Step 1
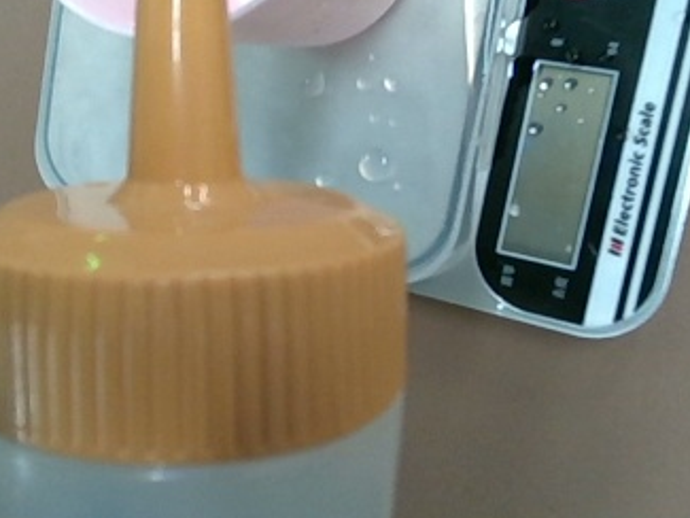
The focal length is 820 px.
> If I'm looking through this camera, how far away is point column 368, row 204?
Roughly 231 mm from the viewpoint.
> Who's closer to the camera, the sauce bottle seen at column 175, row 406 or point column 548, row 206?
The closer one is the sauce bottle seen at column 175, row 406.
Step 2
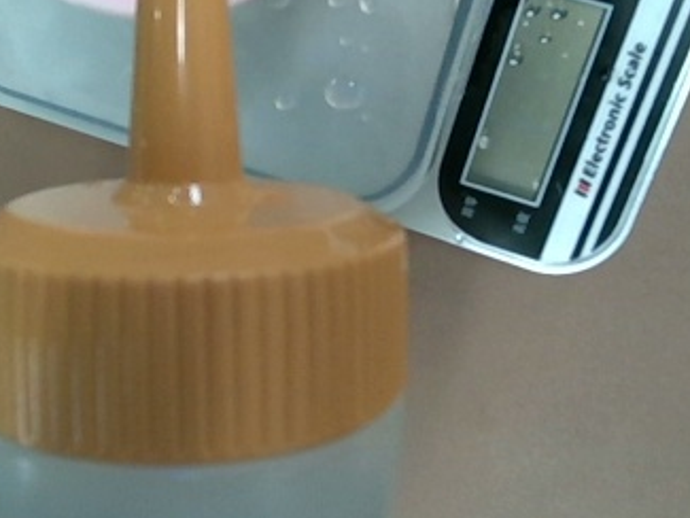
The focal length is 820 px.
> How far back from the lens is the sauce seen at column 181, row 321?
It's about 74 mm away.
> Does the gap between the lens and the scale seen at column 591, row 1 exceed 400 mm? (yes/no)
No.
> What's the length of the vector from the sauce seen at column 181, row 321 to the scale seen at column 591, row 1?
Approximately 162 mm.
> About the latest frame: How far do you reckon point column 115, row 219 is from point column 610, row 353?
I'd say 204 mm.
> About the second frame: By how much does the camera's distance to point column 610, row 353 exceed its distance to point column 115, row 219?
About 173 mm further away.
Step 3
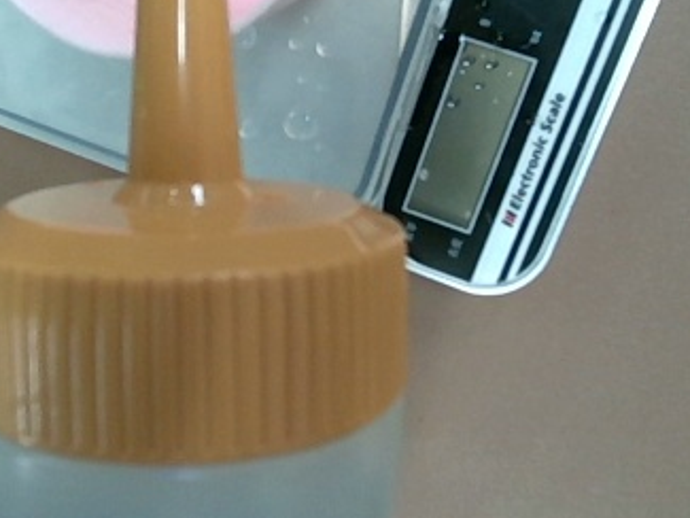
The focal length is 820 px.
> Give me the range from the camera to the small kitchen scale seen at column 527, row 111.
234 mm from the camera.
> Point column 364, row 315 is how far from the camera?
Around 192 mm.
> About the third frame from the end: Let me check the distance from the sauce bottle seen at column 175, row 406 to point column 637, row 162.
Estimated: 179 mm.
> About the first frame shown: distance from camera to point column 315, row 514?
About 87 mm from the camera.
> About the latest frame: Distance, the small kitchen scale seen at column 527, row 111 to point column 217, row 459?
Close to 182 mm.
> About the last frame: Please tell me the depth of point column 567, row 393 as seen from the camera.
282 mm or so.
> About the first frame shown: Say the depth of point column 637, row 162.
It's about 221 mm away.
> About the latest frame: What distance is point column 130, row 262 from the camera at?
70 mm.
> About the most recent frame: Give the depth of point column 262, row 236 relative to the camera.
The camera is 79 mm from point column 262, row 236.
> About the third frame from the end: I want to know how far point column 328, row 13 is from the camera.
I'd say 184 mm.
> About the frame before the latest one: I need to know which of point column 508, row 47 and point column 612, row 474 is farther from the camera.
The more distant is point column 612, row 474.
